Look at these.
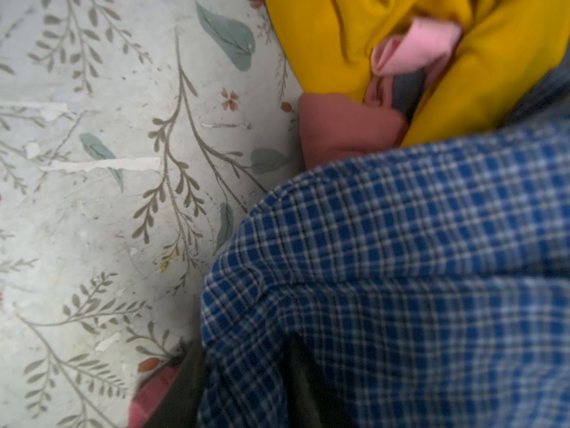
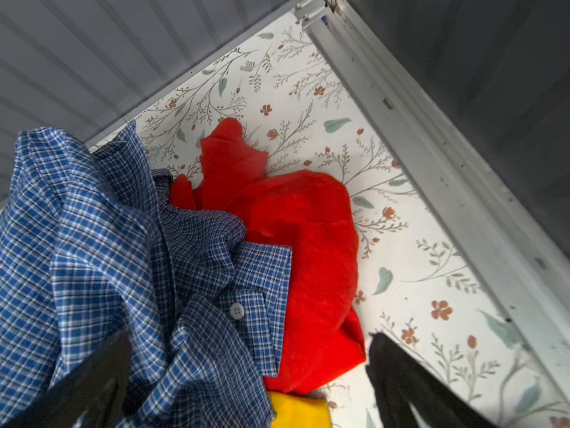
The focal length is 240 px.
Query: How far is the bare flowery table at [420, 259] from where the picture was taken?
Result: 25.5 cm
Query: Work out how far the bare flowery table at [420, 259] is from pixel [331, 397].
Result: 15.0 cm
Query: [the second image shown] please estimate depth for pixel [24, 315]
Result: 12.3 cm
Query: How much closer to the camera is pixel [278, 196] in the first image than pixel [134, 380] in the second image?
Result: 5.4 cm
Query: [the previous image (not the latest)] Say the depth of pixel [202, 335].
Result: 7.6 cm
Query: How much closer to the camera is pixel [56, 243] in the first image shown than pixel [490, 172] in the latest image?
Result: 22.4 cm
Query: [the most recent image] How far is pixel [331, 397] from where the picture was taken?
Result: 24.0 cm
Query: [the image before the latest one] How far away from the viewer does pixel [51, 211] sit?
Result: 7.9 cm
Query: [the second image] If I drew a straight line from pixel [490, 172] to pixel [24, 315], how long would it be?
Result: 43.6 cm
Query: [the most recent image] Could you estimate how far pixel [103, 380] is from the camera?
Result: 6.6 cm
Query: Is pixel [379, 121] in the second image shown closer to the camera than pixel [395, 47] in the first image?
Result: no
